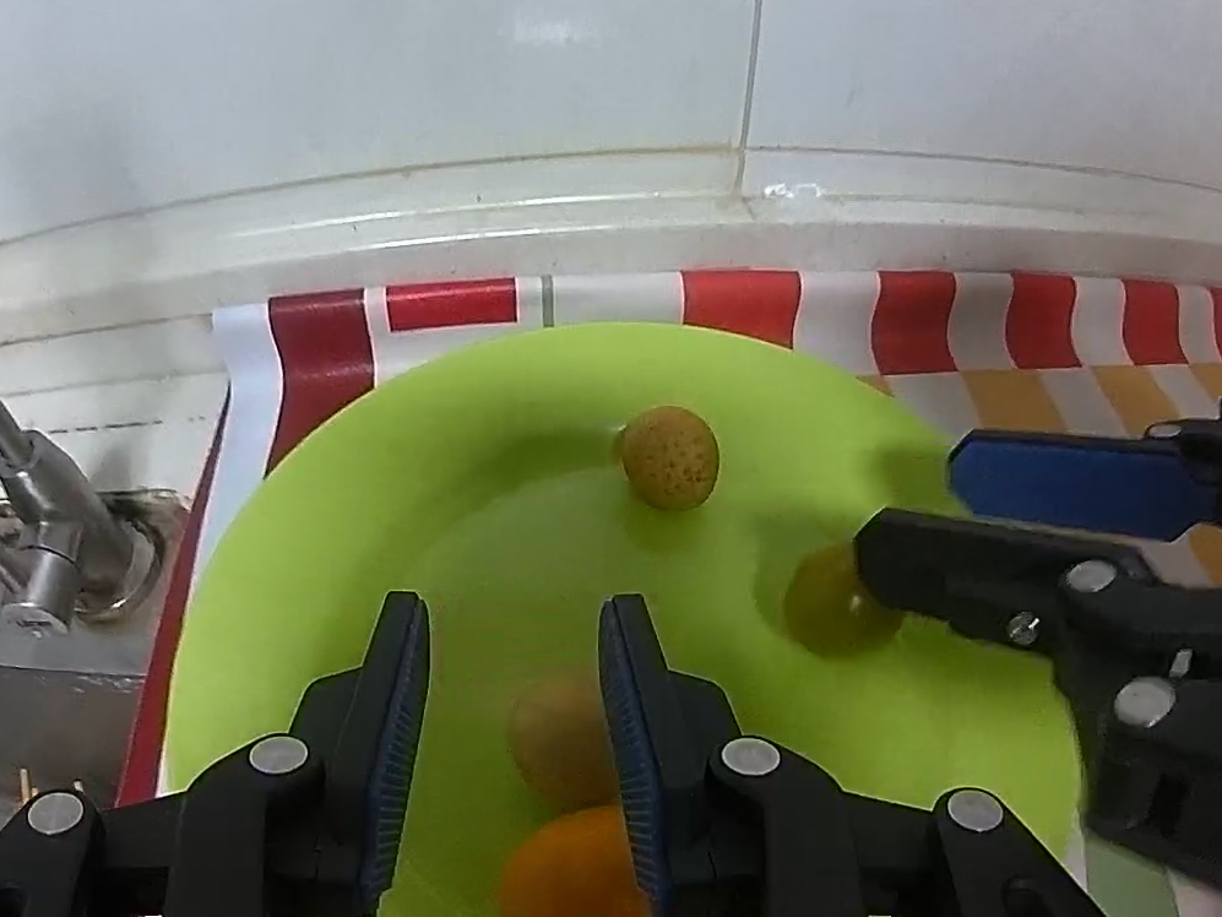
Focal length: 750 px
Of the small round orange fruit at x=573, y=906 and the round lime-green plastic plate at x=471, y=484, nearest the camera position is the small round orange fruit.
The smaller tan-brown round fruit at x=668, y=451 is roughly 25 millimeters across.
